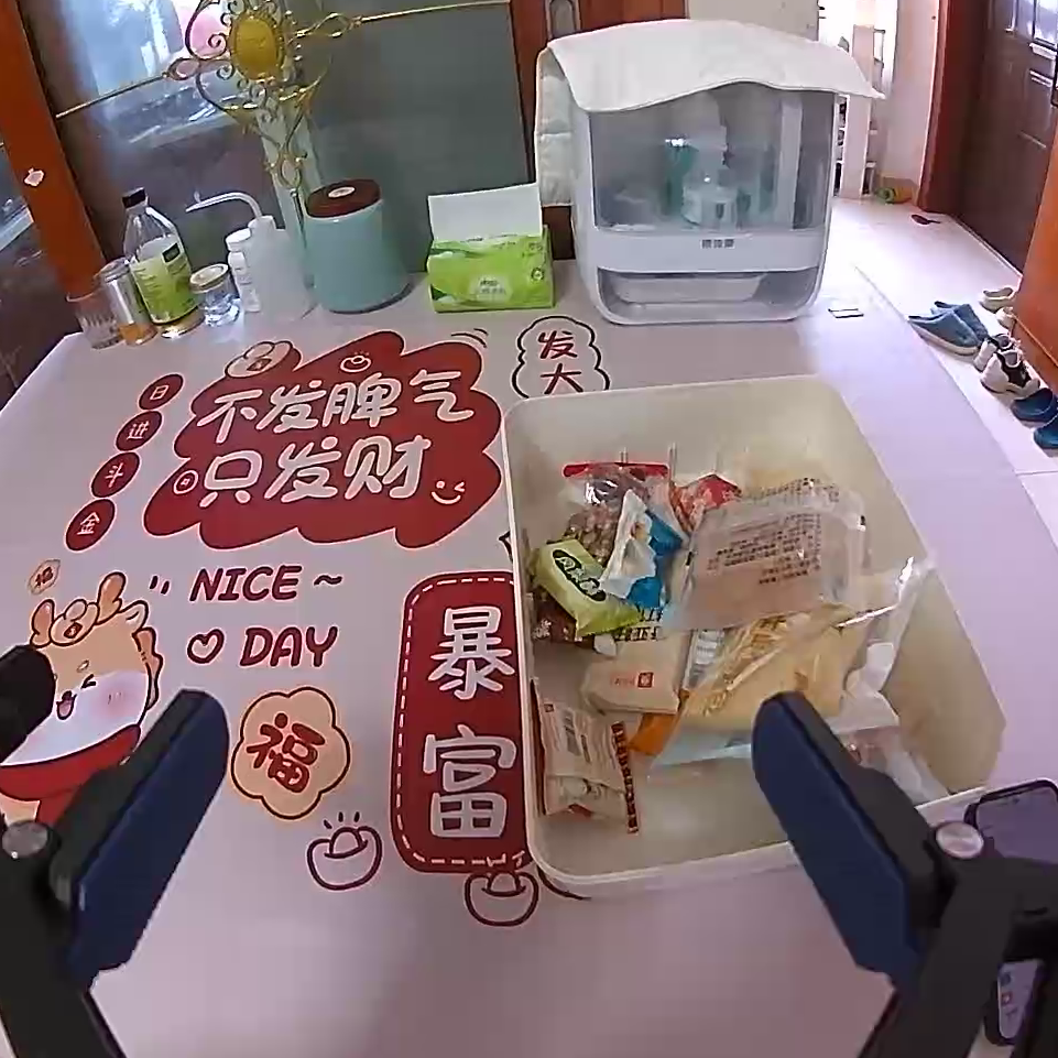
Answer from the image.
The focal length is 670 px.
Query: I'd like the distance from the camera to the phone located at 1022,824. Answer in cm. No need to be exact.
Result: Around 27 cm.
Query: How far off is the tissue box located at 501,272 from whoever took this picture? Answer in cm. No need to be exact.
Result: I'd say 68 cm.
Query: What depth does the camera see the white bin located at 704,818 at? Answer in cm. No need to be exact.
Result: Estimated at 33 cm.
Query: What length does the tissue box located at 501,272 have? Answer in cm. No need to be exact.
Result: 13 cm or so.
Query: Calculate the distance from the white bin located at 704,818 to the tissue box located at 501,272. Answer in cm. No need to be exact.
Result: I get 55 cm.
